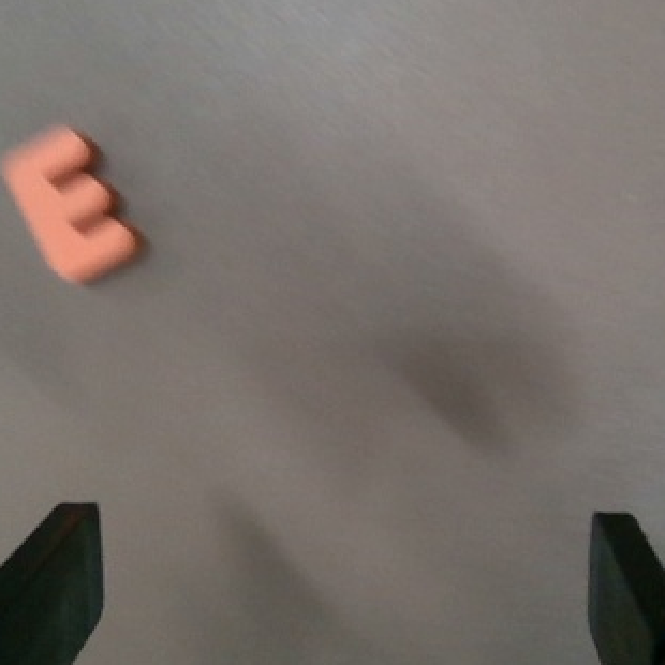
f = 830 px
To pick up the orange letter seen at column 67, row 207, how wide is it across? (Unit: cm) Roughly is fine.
That'd be about 2 cm.
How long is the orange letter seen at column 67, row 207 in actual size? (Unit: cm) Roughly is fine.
Around 3 cm long.
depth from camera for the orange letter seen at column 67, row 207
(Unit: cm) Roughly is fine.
About 19 cm.
